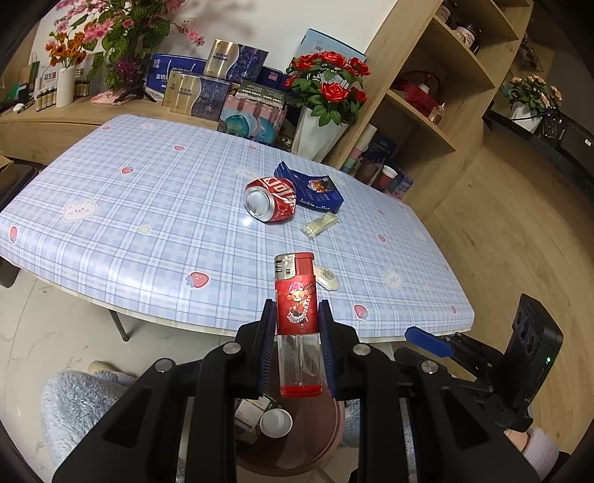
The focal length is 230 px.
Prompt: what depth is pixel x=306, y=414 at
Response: Depth: 0.456 m.

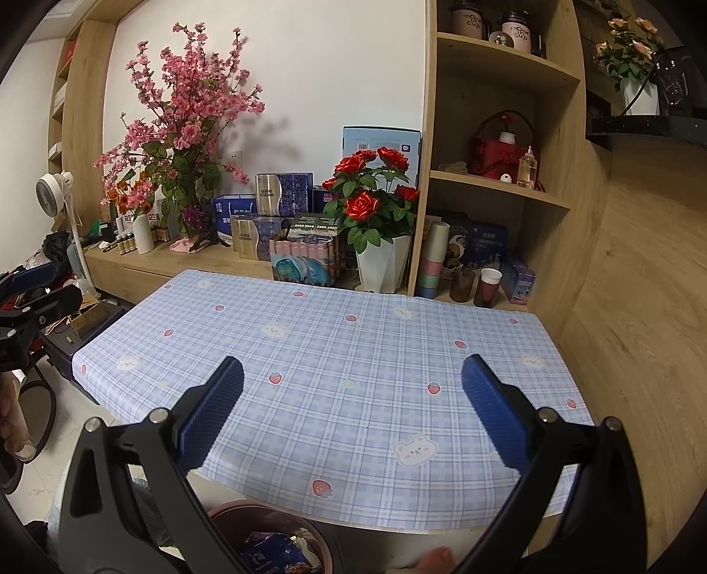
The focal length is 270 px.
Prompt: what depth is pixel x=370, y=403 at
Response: Depth: 0.442 m.

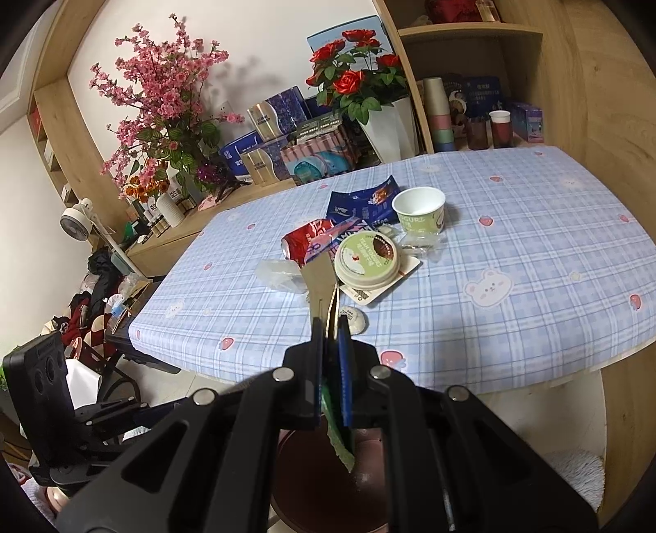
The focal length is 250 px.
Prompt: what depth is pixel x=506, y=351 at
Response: Depth: 0.207 m.

